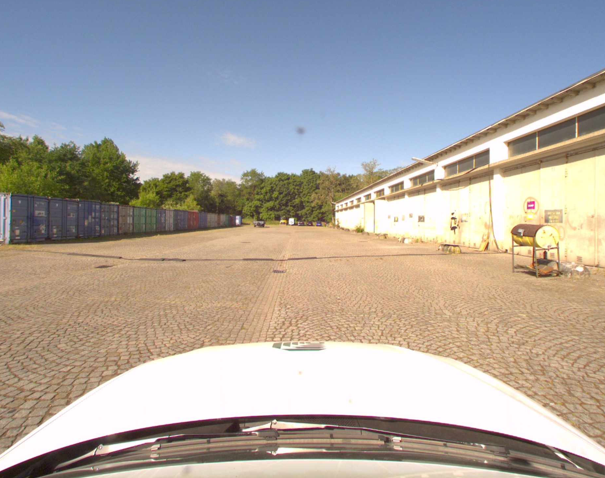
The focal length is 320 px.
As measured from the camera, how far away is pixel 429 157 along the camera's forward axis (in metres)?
20.7

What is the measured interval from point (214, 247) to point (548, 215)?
49.2 feet

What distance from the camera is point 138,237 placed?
26.2m

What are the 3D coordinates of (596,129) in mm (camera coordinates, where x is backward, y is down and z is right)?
(-9831, -3319, 8987)

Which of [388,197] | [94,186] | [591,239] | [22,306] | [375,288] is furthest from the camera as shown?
[94,186]

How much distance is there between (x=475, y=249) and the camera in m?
16.3

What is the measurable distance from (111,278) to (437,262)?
10.2 meters

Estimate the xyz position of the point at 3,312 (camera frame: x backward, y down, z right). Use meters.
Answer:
(-5.18, 1.18, -4.91)

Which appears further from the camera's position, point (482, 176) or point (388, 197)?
point (388, 197)

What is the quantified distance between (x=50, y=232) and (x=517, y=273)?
74.0ft

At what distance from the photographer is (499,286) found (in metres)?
7.22

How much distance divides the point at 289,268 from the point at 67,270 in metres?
7.04

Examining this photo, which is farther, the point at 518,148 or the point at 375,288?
the point at 518,148

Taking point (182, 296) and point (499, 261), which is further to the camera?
point (499, 261)

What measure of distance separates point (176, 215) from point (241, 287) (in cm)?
3416

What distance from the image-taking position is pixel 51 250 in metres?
14.6

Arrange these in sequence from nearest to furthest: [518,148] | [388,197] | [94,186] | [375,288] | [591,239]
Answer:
[375,288], [591,239], [518,148], [388,197], [94,186]

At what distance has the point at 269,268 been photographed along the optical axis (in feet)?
35.9

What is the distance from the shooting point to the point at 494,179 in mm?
14619

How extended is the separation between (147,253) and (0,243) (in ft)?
25.2

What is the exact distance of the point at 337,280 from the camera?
27.8ft

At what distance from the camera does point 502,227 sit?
47.0ft

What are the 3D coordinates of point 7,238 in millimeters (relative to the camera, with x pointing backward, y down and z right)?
(-15453, -63, -14655)
